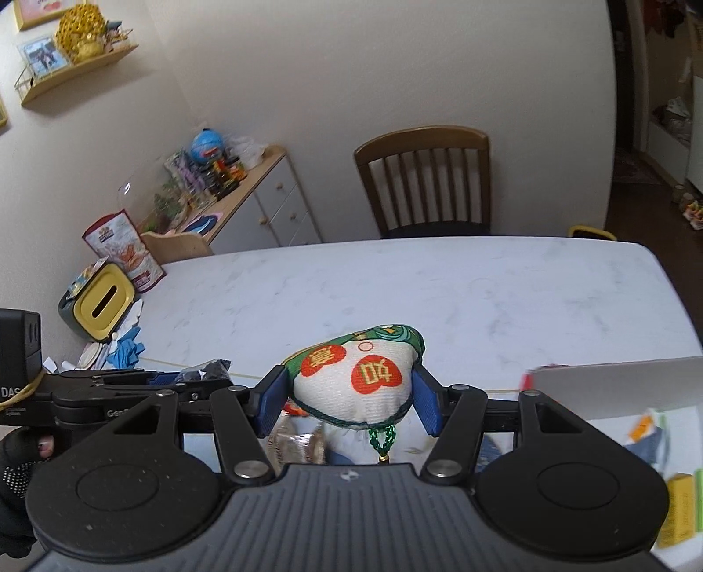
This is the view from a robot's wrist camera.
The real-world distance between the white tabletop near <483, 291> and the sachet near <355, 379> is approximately 392 mm.
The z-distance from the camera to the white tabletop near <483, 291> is 461 mm.
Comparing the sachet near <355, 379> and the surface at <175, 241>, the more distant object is the surface at <175, 241>.
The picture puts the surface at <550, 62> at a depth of 716 mm.
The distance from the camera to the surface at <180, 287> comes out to 722 mm.
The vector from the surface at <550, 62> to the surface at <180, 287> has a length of 1293 mm.
